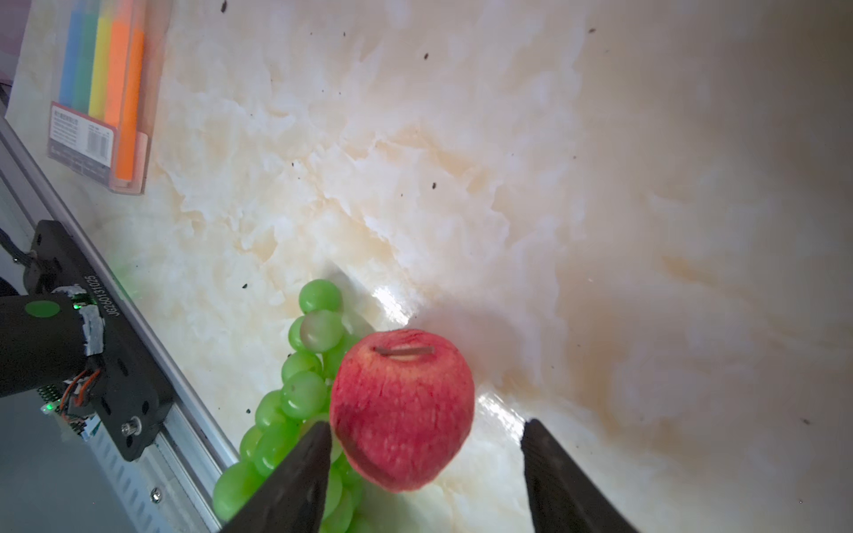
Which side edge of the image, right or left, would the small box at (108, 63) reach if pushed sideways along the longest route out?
Right

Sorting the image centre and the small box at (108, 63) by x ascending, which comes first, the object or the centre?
The object

